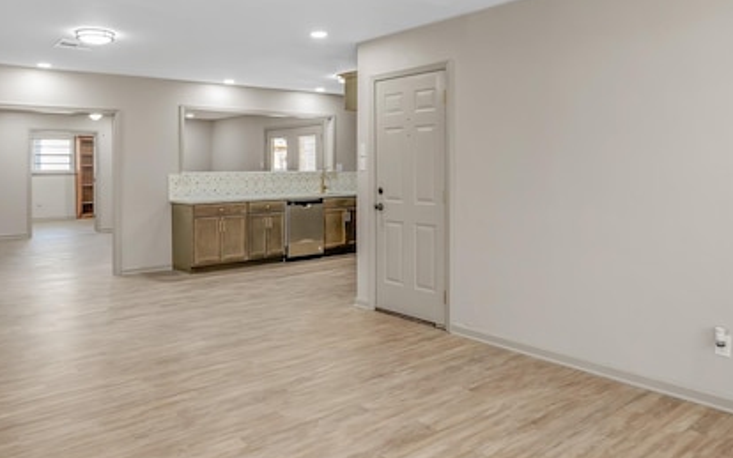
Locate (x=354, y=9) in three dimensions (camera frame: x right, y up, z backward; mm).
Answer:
(-92, 1629, -4390)

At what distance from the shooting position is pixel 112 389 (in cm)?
350

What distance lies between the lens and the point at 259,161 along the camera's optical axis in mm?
12080

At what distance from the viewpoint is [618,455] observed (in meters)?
2.87

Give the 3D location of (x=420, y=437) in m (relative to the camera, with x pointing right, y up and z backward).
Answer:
(0.25, -1.02, -3.00)

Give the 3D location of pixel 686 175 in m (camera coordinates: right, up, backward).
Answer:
(1.78, 0.30, -3.52)

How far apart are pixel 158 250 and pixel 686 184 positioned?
603 centimetres

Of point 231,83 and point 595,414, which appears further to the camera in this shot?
point 231,83

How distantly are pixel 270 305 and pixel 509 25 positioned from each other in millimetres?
3259

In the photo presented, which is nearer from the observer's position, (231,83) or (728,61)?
(728,61)

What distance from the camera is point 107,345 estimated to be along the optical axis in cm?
437

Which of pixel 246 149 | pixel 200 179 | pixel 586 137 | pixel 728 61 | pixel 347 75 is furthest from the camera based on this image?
pixel 246 149

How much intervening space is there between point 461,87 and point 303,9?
1339mm

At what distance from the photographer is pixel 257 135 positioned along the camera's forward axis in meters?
12.1

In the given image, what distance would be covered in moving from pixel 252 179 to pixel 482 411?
5984 mm

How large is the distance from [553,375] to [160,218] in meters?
5.34

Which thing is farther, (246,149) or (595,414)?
(246,149)

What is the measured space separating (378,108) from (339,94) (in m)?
4.33

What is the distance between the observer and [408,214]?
5173 millimetres

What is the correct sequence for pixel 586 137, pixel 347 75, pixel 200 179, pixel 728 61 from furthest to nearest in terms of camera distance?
pixel 200 179 → pixel 347 75 → pixel 586 137 → pixel 728 61

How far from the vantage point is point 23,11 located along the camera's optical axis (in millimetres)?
4190

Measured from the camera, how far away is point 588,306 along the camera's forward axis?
4.01 metres

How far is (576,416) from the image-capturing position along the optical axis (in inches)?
130
